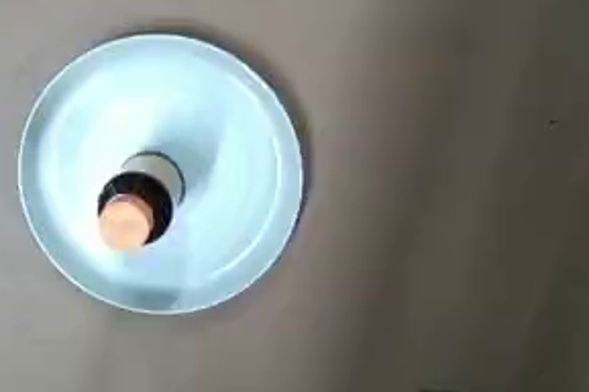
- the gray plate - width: 7 inches
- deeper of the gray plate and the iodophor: The gray plate
